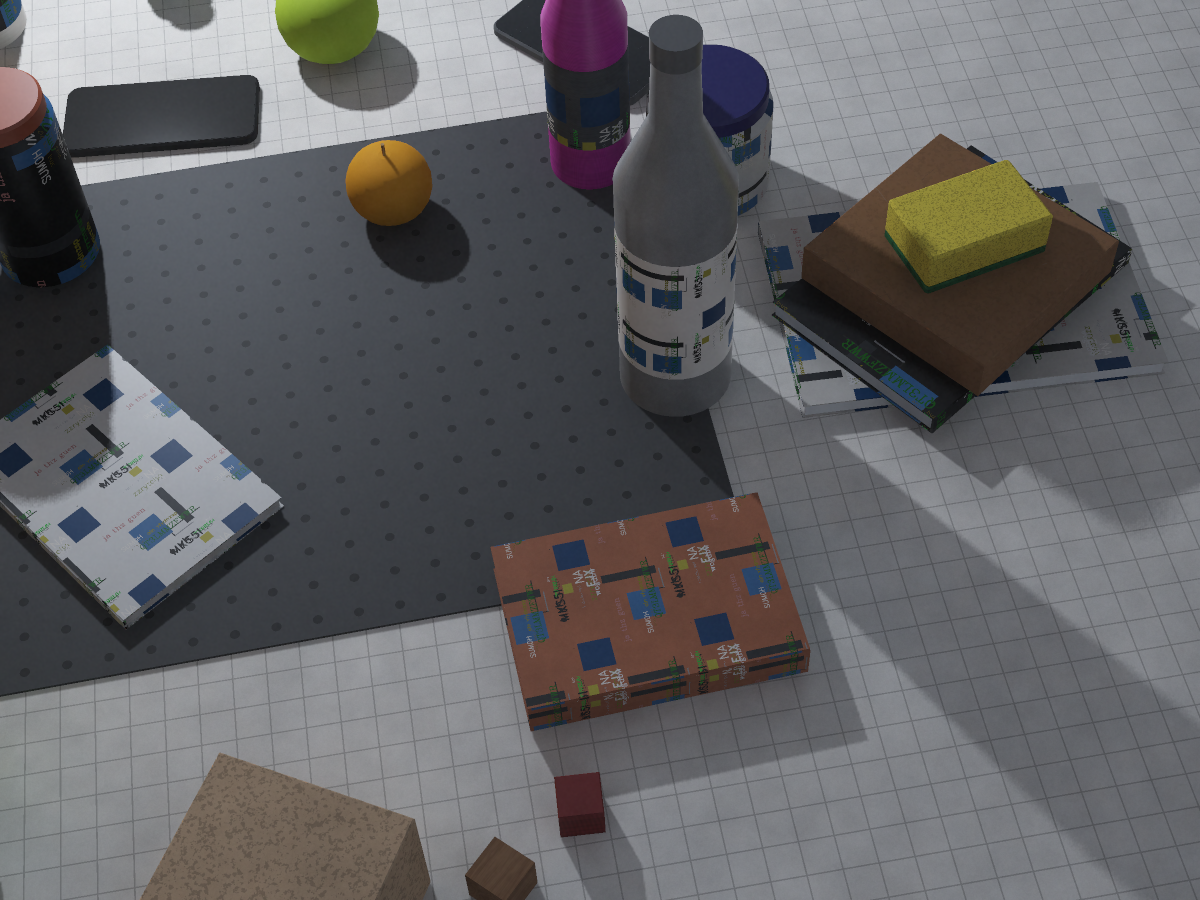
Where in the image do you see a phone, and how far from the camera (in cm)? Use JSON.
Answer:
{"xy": [162, 115], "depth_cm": 144.2}

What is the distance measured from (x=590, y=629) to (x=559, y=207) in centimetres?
37.5

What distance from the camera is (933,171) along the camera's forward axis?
1310 millimetres

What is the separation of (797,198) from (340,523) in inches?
16.55

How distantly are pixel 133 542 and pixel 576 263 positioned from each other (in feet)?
1.21

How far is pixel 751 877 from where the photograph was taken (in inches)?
42.20

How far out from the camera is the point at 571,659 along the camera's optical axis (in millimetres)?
1127

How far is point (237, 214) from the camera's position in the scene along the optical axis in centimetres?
138.7

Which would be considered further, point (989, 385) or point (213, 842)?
point (989, 385)

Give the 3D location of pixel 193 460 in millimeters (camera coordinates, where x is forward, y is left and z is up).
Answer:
(1242, 267, -7)

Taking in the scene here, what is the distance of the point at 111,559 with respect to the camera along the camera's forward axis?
119.8 cm

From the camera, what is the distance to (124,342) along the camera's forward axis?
131.8 centimetres

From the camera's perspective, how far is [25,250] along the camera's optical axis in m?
1.31

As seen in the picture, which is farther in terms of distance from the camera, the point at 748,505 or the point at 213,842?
the point at 748,505

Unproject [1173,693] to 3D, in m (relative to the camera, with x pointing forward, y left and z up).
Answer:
(1.132, -0.344, -0.146)

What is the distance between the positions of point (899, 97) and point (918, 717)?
1.743 feet

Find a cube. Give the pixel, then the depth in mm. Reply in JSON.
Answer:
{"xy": [580, 804], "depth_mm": 1073}

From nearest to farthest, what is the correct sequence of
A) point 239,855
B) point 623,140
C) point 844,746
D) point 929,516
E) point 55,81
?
point 239,855
point 844,746
point 929,516
point 623,140
point 55,81

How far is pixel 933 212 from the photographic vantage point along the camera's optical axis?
1240 millimetres
